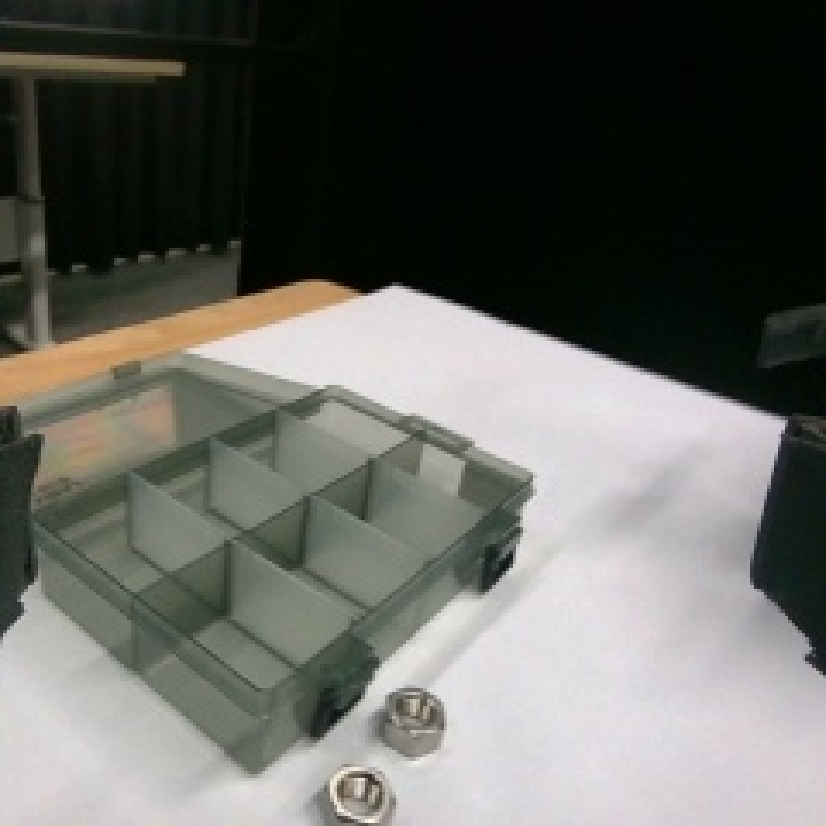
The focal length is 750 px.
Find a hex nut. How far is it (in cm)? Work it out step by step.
Pixel: (411, 731)
Opposite edges: (414, 690), (414, 758)
Span in pixels = 758 - 690 = 68 px
True span: about 2.3 cm
Depth = focal length * true span / span in pixels = 750 * 2.3 / 68 = 25.4 cm
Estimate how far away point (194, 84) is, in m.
2.583
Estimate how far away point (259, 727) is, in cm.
23.8
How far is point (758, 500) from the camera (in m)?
0.454
